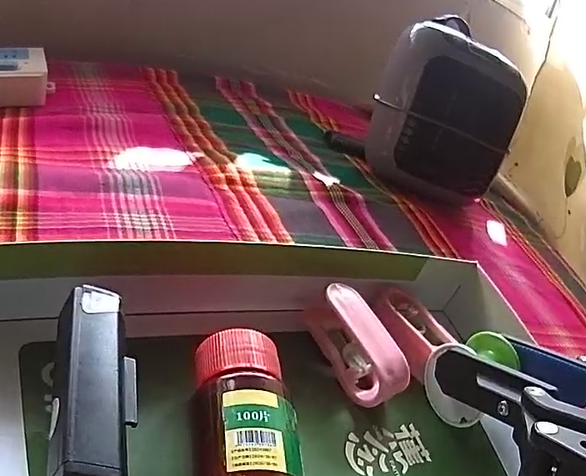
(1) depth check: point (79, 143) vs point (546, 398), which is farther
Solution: point (79, 143)
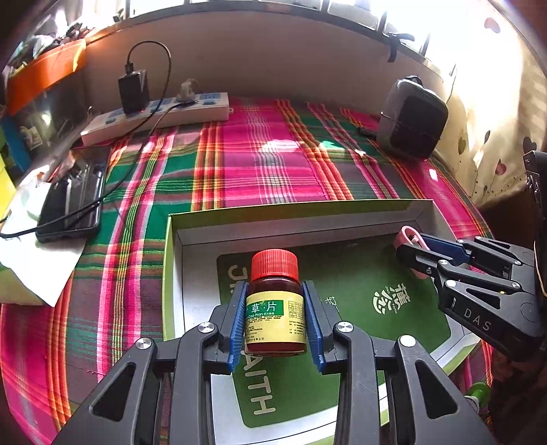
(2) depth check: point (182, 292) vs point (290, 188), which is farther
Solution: point (290, 188)
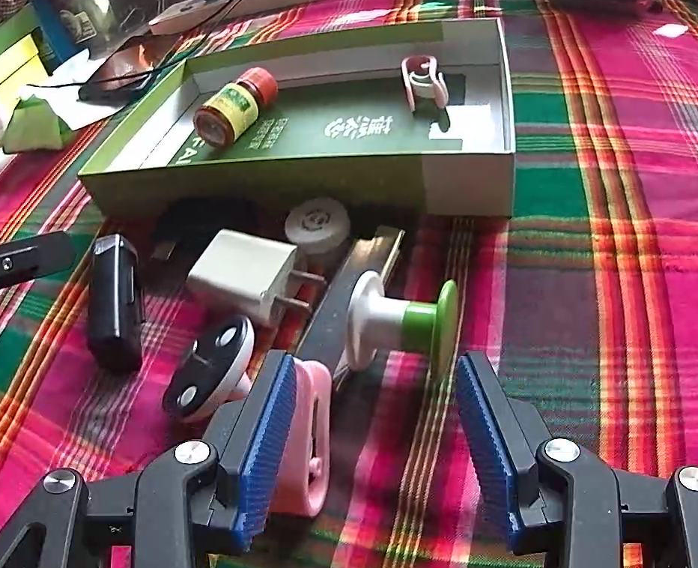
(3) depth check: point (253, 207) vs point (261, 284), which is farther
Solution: point (253, 207)
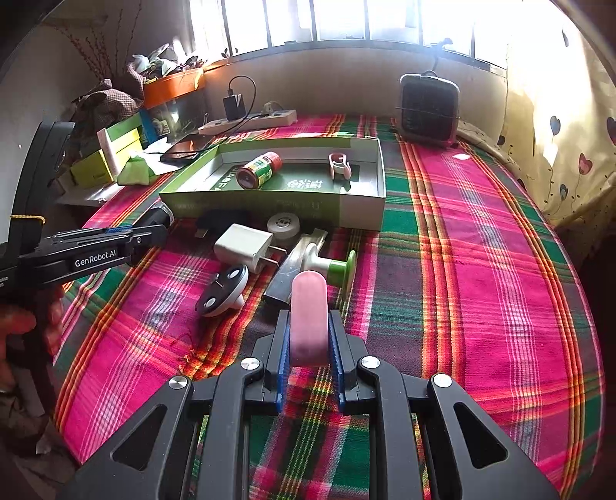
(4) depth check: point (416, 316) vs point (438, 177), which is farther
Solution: point (438, 177)
